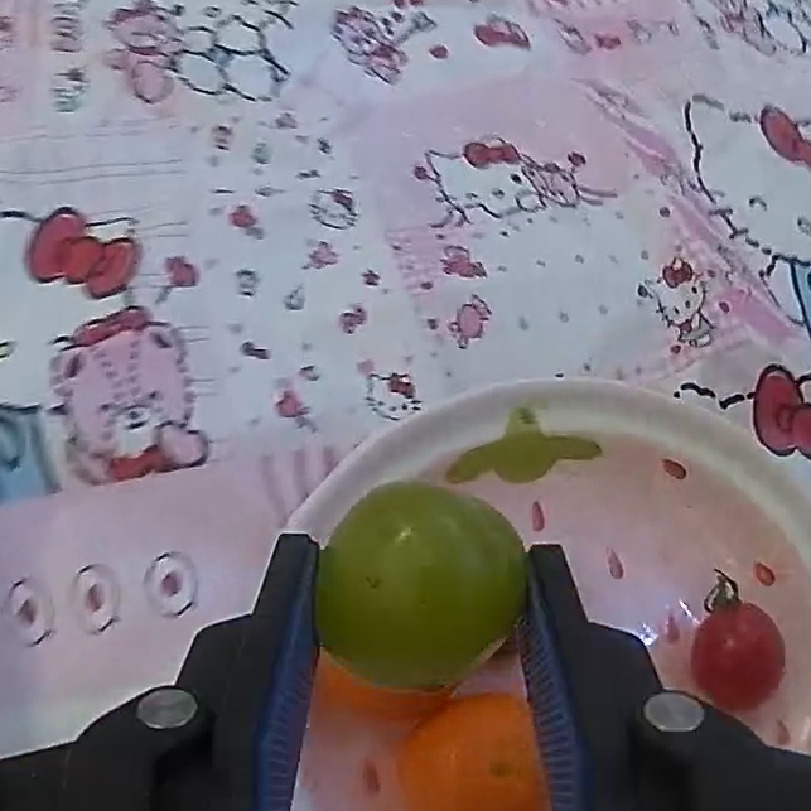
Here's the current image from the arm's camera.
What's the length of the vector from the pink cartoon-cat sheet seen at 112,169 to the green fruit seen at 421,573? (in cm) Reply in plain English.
The 3D distance between the pink cartoon-cat sheet seen at 112,169 and the green fruit seen at 421,573 comes to 23.9 cm.
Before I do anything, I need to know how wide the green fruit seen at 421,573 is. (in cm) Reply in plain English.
The estimated width of the green fruit seen at 421,573 is 2.9 cm.
